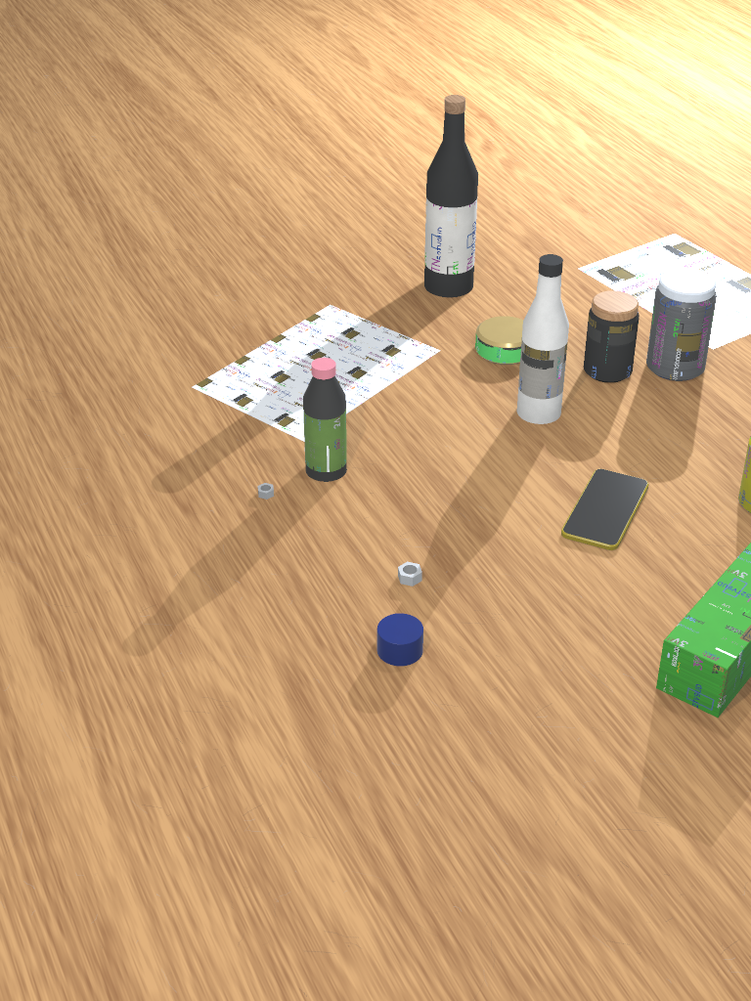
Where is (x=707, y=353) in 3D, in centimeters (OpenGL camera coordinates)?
(46.5, 20.6, -206.8)

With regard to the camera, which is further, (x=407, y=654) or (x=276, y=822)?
(x=407, y=654)

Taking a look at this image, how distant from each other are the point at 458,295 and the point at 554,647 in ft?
2.585

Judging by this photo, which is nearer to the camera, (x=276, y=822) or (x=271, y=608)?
(x=276, y=822)

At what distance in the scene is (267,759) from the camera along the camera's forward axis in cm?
150.5

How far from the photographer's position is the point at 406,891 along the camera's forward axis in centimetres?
137.4

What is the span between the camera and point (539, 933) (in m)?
1.337

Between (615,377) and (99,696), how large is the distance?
877mm

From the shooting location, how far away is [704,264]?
7.690ft

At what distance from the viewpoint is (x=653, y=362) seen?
2.071m

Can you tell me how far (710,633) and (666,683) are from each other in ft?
0.238

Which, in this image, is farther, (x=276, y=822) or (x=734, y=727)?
(x=734, y=727)

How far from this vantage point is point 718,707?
5.060 ft

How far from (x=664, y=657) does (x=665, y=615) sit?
0.132 m

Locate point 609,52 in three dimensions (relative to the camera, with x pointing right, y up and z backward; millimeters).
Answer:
(488, 934, -3081)

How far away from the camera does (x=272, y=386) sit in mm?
2060

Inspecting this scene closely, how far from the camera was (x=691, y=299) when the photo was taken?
1.990 metres
